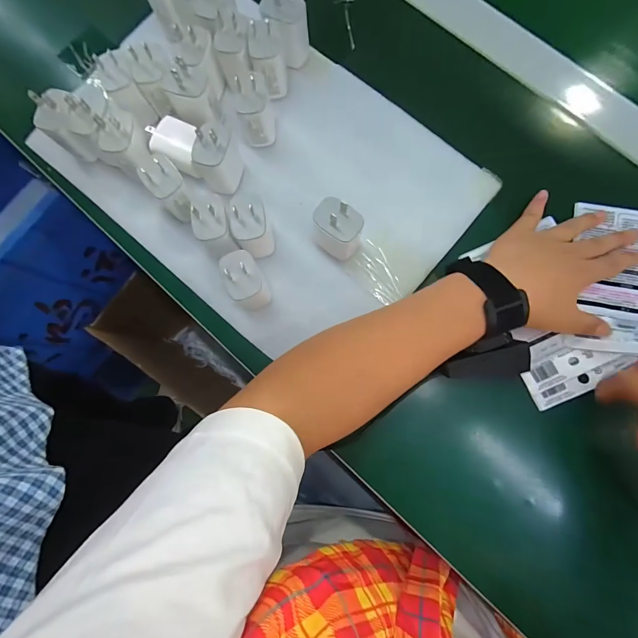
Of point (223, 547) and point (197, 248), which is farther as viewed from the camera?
point (197, 248)

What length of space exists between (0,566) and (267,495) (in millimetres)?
199

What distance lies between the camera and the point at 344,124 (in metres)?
0.33

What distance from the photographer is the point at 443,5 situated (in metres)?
0.35

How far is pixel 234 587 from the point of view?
156 mm

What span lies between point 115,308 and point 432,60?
2.110ft

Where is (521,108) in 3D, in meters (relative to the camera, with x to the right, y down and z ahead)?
(0.213, -0.221, 0.345)

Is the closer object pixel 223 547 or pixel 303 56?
pixel 223 547

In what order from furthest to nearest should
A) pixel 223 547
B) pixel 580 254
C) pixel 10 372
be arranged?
pixel 10 372 → pixel 580 254 → pixel 223 547

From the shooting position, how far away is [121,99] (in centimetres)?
31.2

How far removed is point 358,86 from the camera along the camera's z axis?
1.106 ft

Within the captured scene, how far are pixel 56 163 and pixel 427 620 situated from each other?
1.701 feet

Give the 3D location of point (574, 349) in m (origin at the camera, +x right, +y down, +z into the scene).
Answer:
(0.232, 0.028, 0.297)

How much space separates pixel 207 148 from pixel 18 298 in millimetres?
445

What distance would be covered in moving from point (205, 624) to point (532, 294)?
301mm

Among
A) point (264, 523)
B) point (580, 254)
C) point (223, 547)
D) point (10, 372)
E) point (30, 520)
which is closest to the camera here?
point (223, 547)

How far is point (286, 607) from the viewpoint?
179 mm

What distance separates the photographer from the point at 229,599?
15.2cm

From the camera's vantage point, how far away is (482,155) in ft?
1.25

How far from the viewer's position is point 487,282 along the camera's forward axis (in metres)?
0.24

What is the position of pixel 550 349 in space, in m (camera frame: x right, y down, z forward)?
(0.210, 0.028, 0.297)

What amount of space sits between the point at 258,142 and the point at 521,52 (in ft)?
0.94

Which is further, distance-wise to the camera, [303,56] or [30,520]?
[303,56]
